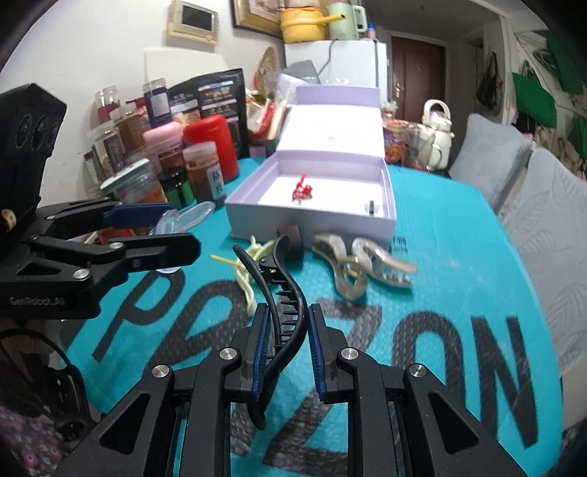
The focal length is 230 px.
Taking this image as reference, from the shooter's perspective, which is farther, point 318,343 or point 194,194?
point 194,194

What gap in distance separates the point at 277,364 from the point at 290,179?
0.405m

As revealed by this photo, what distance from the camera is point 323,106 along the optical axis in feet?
1.633

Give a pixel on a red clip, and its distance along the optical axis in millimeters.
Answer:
(302, 192), 383 millimeters

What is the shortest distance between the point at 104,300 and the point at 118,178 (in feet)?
0.615

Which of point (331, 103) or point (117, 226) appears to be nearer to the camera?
point (117, 226)

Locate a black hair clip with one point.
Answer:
[283,301]

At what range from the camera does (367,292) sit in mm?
231

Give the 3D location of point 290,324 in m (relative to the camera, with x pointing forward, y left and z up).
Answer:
(0.107, -0.001, -0.037)

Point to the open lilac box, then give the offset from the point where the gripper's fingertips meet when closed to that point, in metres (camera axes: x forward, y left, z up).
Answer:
[312,220], offset (0.138, -0.027, 0.072)

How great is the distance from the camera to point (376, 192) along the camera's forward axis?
1.270ft

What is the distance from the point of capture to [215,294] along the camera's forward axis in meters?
0.247

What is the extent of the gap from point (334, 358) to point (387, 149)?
1.928 feet

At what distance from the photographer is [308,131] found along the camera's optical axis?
1.486 ft

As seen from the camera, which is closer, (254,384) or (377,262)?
(254,384)

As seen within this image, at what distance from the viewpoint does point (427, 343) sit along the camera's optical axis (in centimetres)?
17.7

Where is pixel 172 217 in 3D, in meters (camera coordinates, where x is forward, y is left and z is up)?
(0.139, 0.080, 0.022)

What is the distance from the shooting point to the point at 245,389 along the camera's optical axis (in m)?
0.064

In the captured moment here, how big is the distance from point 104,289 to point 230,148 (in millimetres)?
452

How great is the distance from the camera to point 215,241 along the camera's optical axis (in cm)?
32.1
